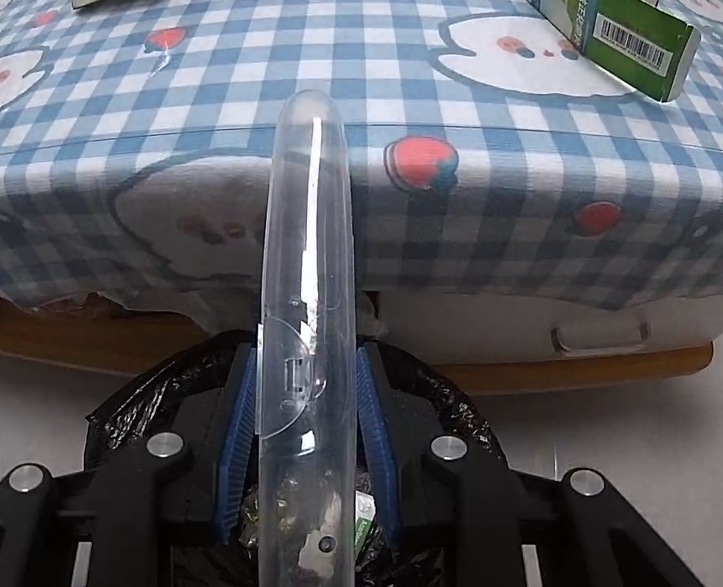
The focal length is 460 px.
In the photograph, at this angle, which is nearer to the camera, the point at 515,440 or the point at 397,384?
the point at 397,384

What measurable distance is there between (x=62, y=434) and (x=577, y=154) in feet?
2.25

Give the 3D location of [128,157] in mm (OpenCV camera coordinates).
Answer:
(-92, -53, 160)

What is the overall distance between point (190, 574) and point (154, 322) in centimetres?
25.8

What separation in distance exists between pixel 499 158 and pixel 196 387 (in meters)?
0.27

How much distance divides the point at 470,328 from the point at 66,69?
334mm

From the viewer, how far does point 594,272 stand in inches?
8.24

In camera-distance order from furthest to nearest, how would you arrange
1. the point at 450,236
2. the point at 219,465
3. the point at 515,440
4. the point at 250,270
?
the point at 515,440 → the point at 250,270 → the point at 450,236 → the point at 219,465

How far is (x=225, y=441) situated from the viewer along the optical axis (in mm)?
82

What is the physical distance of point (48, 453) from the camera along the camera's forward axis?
525 millimetres

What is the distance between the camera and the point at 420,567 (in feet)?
1.12

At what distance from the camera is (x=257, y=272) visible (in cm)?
21.4

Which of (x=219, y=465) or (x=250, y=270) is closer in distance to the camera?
(x=219, y=465)

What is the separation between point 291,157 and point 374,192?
0.111 ft

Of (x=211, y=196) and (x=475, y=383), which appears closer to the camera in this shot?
(x=211, y=196)

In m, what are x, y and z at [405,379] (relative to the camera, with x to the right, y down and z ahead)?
(0.033, 0.064, 0.338)

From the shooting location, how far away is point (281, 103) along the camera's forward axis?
0.573 feet

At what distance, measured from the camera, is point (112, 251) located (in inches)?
7.92

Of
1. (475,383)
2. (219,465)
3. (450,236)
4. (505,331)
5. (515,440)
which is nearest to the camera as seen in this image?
(219,465)

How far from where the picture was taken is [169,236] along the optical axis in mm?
190

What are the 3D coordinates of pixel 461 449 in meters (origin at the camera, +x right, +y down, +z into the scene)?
(0.019, 0.029, 0.080)

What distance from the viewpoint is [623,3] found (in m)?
0.15

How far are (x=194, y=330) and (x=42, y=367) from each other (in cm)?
36.0
